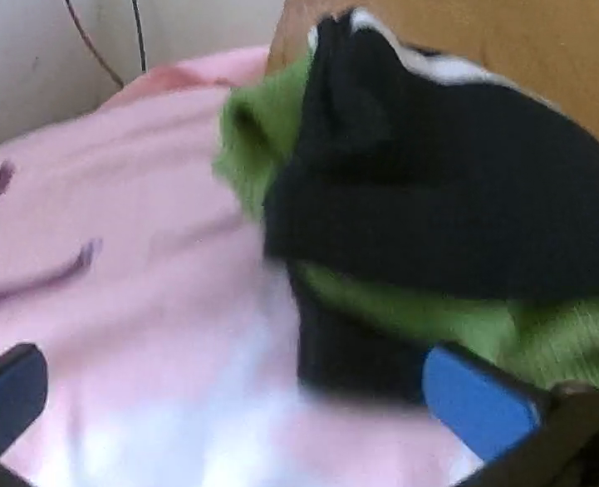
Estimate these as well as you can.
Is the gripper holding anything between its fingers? Nothing, the fingers are apart
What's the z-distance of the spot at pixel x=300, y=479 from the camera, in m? ~0.184 metres.
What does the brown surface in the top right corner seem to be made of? Wood, it seems
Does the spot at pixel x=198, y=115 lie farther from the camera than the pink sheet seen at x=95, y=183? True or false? True.
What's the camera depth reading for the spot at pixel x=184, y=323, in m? ~0.230 metres.
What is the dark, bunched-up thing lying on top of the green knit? It looks like a piece of black fabric, possibly clothing.
